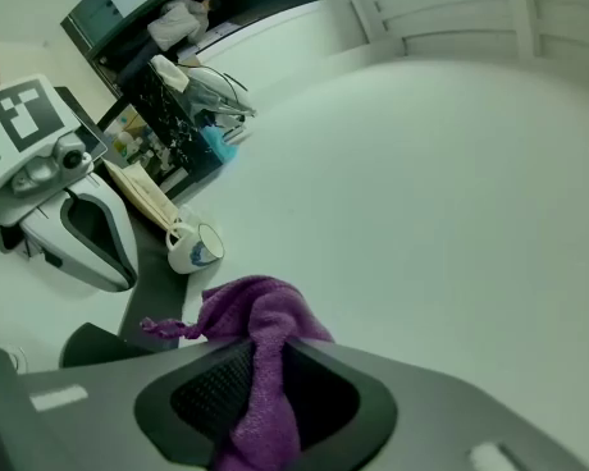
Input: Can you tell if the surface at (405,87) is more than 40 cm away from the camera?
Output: Yes
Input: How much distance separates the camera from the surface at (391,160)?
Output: Approximately 36.6 cm
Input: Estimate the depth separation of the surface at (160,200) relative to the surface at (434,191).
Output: Approximately 8.7 cm
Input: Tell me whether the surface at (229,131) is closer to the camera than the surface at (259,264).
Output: No
